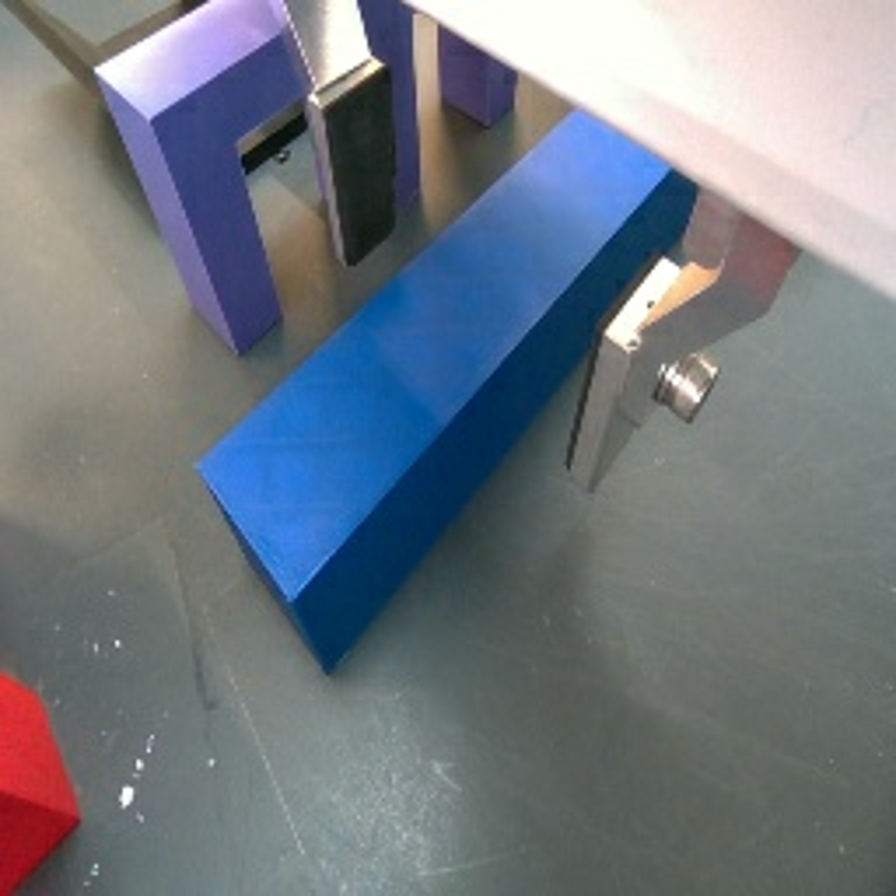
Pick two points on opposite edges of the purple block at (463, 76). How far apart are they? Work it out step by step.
Real span ≈ 3.5 cm
Edges: (438, 62), (511, 104)
Apparent span = √((511 - 438)² + (104 - 62)²) = 84 px
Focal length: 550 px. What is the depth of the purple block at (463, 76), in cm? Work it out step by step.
Depth = focal length × real span / apparent span = 550 × 3.5 / 84 = 22.9 cm
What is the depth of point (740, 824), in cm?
12.3
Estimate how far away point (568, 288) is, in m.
0.15
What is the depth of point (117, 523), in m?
0.16
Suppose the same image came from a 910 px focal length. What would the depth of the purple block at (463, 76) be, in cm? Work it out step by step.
Depth = focal length × real span / apparent span = 910 × 3.5 / 84 = 37.9 cm
